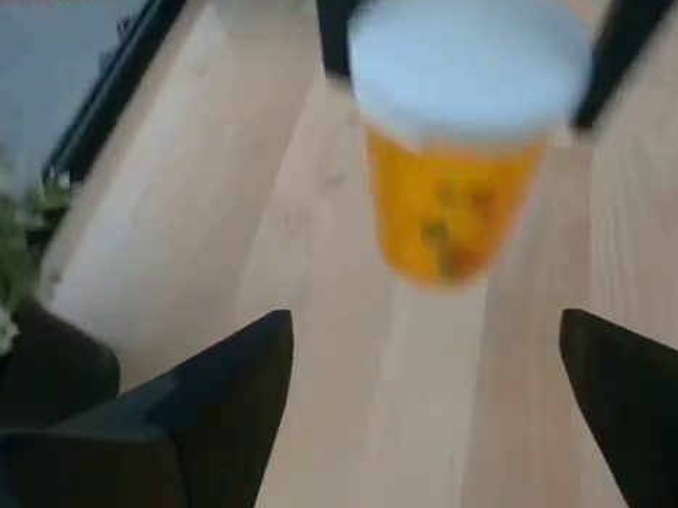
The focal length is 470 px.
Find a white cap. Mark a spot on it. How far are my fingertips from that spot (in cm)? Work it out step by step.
Where the fingertips would meet: pixel (430, 333), depth ≈ 11.0 cm
White cap: pixel (472, 52), depth ≈ 8.5 cm
Ahead = object depth - fingertip depth = 8.5 - 11.0 = -2.5 cm
Right of the fingertips ≈ 0.5 cm
Down from the fingertips ≈ -5.5 cm
Distance = sqrt(ahead^2 + right^2 + down^2) = sqrt((-2.5)^2 + 0.5^2 + (-5.5)^2) = 6.1 cm
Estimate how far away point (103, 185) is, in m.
0.34
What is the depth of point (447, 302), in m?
0.24
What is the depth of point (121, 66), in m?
0.37
